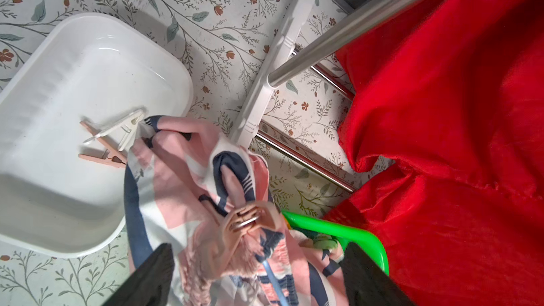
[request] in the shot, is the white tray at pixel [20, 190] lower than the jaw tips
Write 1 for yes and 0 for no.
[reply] 0
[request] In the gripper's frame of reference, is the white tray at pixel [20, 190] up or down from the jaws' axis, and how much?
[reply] 9.7 centimetres down
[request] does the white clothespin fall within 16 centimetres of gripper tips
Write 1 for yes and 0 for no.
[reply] 0
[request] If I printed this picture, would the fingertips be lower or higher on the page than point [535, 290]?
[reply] higher
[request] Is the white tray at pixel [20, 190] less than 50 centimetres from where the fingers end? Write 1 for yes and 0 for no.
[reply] 1
